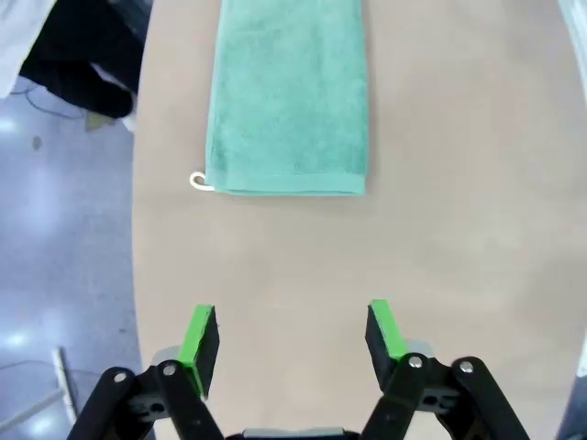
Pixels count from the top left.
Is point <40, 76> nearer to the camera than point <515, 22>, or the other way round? point <515, 22>
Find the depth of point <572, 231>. 310 millimetres
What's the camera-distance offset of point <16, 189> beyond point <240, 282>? 1076 millimetres
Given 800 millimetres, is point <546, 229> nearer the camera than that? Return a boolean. true
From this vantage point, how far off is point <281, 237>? 353 millimetres
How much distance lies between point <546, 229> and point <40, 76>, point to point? 1167 millimetres
